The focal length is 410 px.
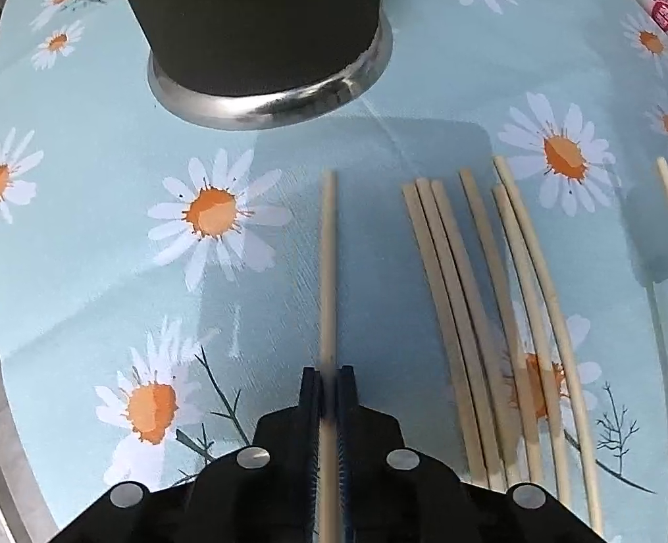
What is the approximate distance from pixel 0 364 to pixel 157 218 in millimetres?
100

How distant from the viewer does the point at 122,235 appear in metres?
0.15

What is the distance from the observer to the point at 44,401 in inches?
4.98

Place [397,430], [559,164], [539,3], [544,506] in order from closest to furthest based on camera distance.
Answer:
[544,506], [397,430], [559,164], [539,3]

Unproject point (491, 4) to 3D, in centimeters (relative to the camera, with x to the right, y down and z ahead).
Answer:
(9.1, -15.4, 18.4)

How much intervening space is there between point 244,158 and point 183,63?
47 mm

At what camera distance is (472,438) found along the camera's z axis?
0.12 meters

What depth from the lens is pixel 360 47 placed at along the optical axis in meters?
0.15

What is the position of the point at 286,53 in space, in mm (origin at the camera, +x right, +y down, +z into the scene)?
(-17, -81, 134)

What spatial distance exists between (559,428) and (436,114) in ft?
0.44

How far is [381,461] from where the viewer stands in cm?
8.0

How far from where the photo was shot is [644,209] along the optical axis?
0.15m

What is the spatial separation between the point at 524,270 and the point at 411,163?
6.0 cm

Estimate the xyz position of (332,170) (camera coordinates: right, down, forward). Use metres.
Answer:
(0.000, -0.039, 0.152)

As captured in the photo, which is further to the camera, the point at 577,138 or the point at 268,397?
the point at 577,138

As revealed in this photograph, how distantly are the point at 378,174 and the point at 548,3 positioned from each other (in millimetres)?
180

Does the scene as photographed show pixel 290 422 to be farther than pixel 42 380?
No

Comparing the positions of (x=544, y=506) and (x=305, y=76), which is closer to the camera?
(x=544, y=506)

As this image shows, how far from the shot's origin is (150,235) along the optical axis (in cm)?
14.6

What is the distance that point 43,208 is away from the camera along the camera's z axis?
151 millimetres

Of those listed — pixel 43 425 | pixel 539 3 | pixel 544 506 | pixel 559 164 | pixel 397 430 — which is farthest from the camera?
pixel 539 3

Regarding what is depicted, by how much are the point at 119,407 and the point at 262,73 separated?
0.14 m

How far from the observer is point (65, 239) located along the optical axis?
0.15 m
